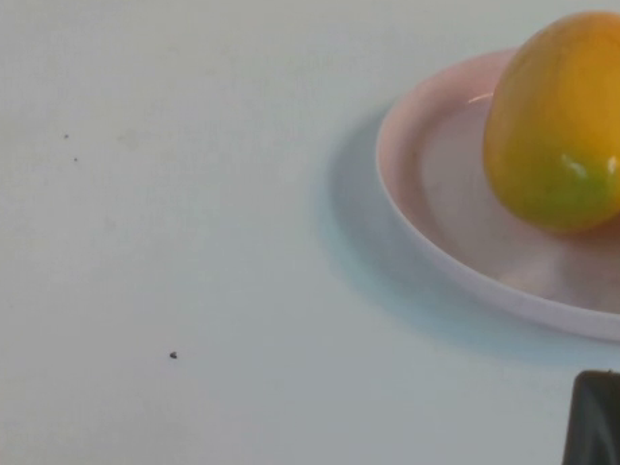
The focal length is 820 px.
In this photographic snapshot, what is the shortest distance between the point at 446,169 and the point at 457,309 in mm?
84

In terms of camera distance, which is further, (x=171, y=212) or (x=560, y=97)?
(x=171, y=212)

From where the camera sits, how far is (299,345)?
28.8 cm

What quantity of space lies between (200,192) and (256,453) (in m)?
0.141

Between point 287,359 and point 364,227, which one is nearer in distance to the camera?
point 287,359

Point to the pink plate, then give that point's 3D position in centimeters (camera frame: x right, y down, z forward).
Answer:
(436, 217), at (5.2, -0.6, 33.7)

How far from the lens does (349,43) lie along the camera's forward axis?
0.463m

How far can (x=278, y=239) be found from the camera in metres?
0.334

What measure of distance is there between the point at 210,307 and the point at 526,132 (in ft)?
0.429

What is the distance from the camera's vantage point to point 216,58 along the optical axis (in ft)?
1.486

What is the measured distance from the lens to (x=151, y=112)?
0.412 m

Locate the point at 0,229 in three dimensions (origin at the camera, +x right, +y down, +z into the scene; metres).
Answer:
(-0.128, -0.001, 0.343)

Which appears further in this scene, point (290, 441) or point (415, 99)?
point (415, 99)

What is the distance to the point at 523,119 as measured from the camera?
0.972 feet

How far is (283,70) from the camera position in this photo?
1.445 ft

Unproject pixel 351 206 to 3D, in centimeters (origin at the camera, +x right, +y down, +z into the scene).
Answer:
(1.8, -1.1, 34.9)

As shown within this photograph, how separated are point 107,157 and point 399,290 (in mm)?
158

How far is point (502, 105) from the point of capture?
316 millimetres
